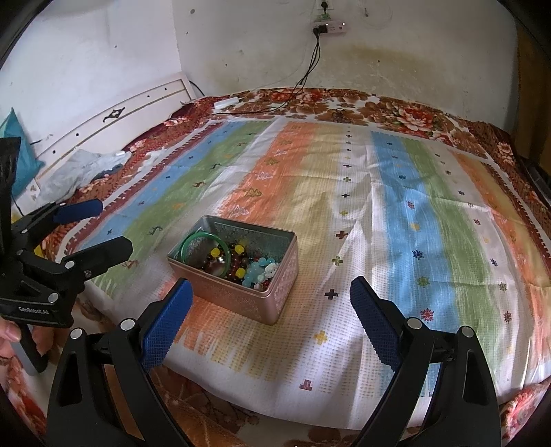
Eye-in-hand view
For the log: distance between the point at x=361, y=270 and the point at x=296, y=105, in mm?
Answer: I get 895 mm.
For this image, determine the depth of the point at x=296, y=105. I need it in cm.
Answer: The point at x=296, y=105 sits about 89.5 cm away.
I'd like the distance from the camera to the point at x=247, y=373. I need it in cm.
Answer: It's 18.1 cm away.
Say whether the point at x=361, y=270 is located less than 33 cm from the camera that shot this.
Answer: Yes.
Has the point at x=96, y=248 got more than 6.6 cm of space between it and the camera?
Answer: Yes.
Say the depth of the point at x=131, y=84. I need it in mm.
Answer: The camera is 769 mm from the point at x=131, y=84.
